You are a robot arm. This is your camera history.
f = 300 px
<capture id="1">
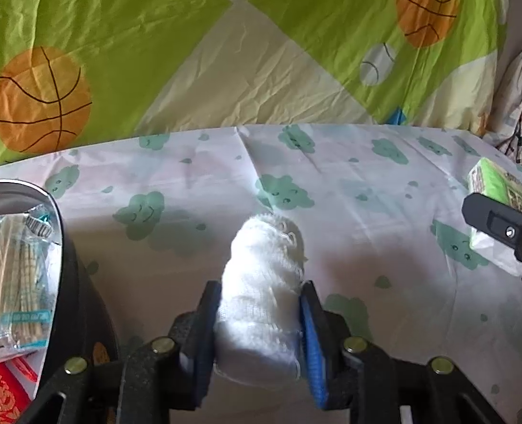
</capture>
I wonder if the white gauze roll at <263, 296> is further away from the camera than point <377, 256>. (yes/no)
No
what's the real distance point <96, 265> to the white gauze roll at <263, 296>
The white gauze roll at <263, 296> lies at a distance from point <96, 265> of about 15.0 cm.
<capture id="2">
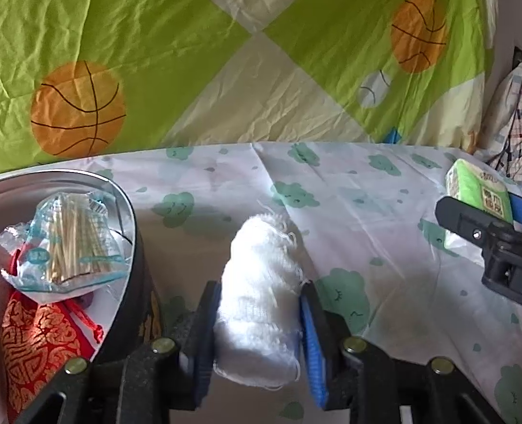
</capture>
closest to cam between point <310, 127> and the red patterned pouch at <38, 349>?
Measured from the camera, the closer of point <310, 127> and the red patterned pouch at <38, 349> is the red patterned pouch at <38, 349>.
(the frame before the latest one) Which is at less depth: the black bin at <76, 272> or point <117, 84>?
In the comparison between the black bin at <76, 272> and point <117, 84>, the closer to the camera is the black bin at <76, 272>.
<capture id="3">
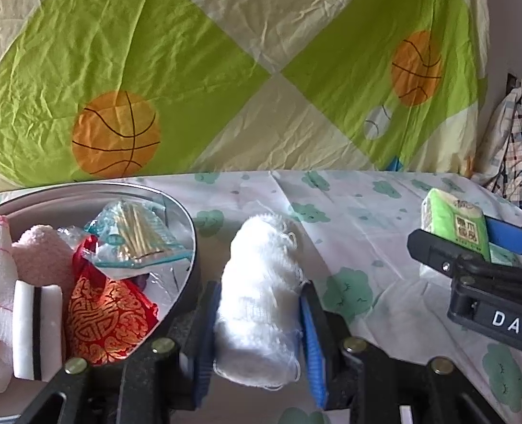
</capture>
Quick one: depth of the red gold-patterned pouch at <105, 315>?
Seen from the camera, the red gold-patterned pouch at <105, 315> lies at a depth of 14.8 cm.
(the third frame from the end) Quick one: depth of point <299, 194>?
The depth of point <299, 194> is 26.2 cm.
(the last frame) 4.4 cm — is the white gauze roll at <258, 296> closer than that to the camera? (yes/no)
No
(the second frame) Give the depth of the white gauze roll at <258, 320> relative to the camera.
From where the picture was taken, the white gauze roll at <258, 320> is about 9.1 cm away.
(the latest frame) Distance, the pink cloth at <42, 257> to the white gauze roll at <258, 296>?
The straight-line distance between the pink cloth at <42, 257> and the white gauze roll at <258, 296> is 18.5 cm.
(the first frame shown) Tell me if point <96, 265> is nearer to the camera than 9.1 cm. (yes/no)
No
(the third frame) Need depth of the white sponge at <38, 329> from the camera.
In camera coordinates, the white sponge at <38, 329> has a depth of 10.9 cm.
